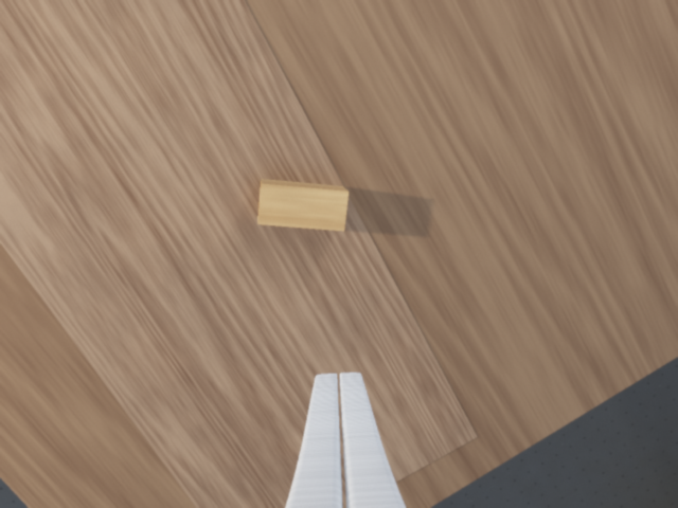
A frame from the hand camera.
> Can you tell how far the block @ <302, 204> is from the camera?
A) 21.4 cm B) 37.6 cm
B)
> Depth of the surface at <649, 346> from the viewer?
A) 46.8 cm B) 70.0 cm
A)
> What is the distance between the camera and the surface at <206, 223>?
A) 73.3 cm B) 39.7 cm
B)
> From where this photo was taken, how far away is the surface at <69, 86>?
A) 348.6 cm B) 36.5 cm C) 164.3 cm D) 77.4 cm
B)
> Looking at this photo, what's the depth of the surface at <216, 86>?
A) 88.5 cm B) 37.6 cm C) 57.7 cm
B)
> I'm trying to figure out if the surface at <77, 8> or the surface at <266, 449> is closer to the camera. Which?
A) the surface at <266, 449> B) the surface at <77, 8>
B)
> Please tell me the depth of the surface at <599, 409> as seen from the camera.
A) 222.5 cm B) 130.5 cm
B)
